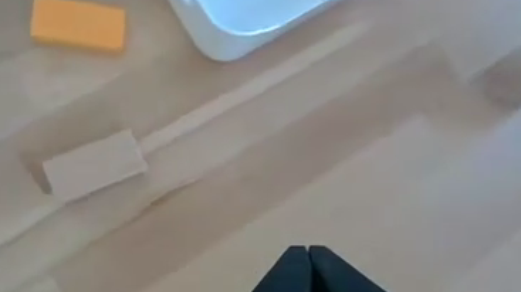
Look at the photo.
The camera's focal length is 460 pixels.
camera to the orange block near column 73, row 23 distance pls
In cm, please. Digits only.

32.1

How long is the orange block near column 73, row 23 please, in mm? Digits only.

62

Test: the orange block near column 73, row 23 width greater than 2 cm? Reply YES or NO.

YES

